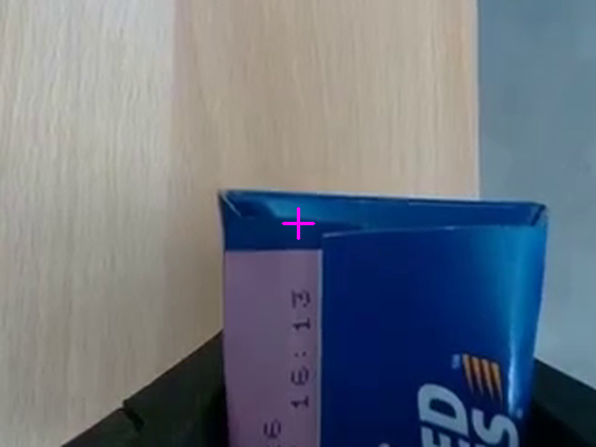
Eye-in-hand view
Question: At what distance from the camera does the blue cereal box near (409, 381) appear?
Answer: 2.8in

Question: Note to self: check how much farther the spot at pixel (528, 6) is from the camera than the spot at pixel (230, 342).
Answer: 52.6in

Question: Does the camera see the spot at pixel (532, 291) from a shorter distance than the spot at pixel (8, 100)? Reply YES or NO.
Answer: YES

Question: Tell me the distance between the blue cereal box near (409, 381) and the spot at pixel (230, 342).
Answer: 0.9in

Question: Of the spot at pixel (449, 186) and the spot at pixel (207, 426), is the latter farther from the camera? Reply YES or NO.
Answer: NO

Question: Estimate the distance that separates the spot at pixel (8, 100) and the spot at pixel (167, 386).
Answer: 5.4in

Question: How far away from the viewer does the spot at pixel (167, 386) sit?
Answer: 3.1in

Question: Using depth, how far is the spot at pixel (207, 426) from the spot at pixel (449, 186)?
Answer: 6.3in

